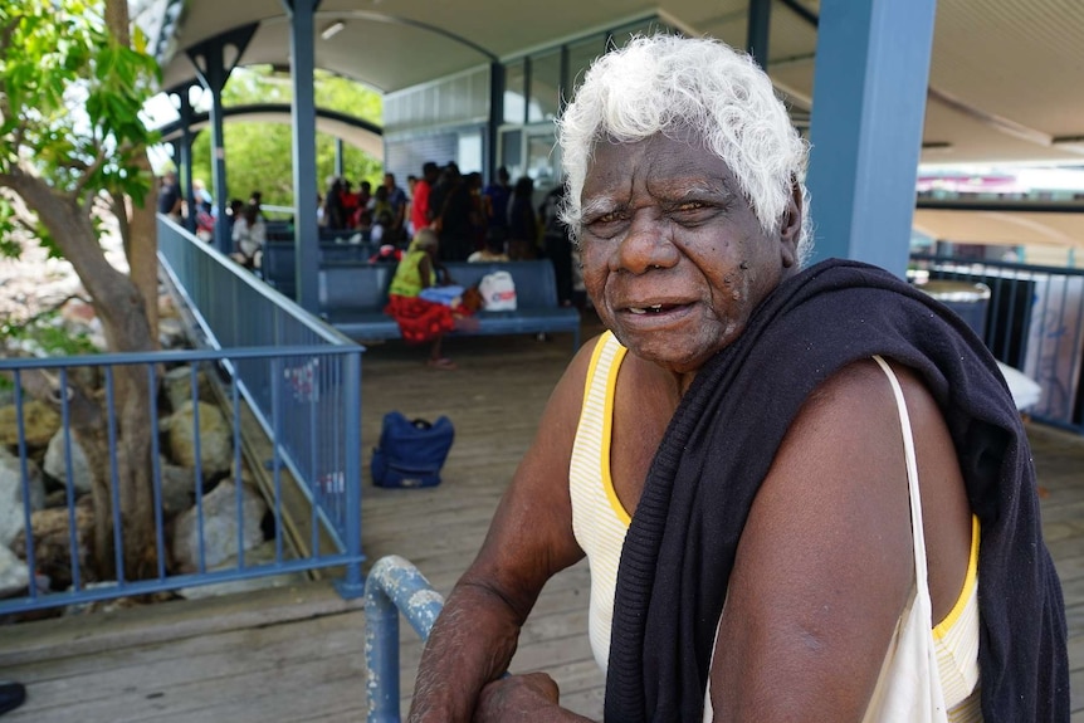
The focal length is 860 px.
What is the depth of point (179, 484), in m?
5.746
